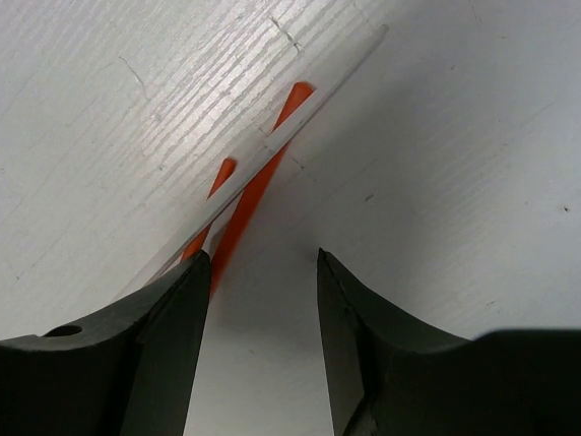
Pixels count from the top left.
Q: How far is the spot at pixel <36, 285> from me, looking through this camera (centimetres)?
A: 16.3
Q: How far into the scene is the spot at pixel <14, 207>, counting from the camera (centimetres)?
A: 15.2
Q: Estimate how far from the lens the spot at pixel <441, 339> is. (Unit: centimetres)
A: 7.2
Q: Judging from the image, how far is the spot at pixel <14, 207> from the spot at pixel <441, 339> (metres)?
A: 0.159
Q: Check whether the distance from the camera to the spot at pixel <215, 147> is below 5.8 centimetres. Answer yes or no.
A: No
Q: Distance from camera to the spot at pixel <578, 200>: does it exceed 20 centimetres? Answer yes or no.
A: No
